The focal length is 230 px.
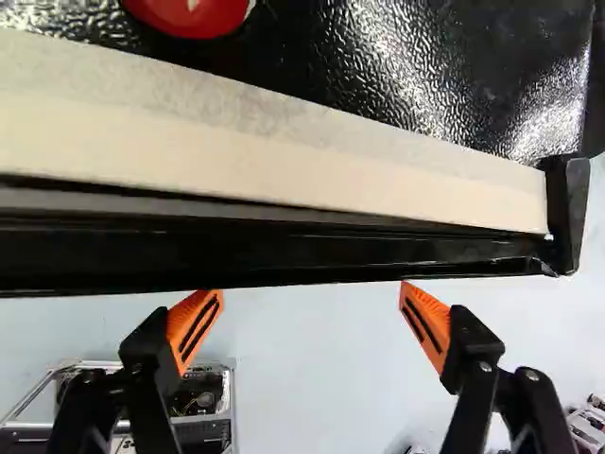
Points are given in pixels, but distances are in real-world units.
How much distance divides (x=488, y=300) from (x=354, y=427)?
1.044 meters

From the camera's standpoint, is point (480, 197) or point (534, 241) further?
point (534, 241)

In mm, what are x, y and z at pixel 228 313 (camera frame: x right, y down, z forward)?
(-329, 304, 888)

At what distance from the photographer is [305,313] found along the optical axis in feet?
3.281

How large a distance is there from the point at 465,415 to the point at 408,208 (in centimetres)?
9.8

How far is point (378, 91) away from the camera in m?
0.126

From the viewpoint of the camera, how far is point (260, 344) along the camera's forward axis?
37.28 inches

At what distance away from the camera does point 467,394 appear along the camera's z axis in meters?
0.092

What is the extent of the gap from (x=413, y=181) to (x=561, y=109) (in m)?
0.170

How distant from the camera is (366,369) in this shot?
1147 mm

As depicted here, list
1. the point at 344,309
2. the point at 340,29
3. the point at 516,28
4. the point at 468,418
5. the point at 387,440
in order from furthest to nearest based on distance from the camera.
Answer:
the point at 387,440 → the point at 344,309 → the point at 516,28 → the point at 340,29 → the point at 468,418

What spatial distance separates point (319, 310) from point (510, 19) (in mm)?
1006

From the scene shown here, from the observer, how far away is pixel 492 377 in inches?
3.91

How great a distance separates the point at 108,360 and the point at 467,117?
113.7 centimetres

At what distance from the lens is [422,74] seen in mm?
132

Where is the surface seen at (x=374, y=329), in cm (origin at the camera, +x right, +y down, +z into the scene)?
(31.6, 47.0, 113.7)

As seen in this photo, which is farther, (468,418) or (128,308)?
(128,308)

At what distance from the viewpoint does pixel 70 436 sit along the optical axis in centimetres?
7.5

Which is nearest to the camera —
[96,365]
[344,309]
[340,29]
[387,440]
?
[340,29]

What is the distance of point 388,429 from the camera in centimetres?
125.2

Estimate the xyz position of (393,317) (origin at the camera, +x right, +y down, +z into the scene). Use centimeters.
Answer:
(42.3, 42.0, 116.9)

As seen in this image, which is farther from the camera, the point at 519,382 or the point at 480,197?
the point at 480,197

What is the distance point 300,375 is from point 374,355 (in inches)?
15.69
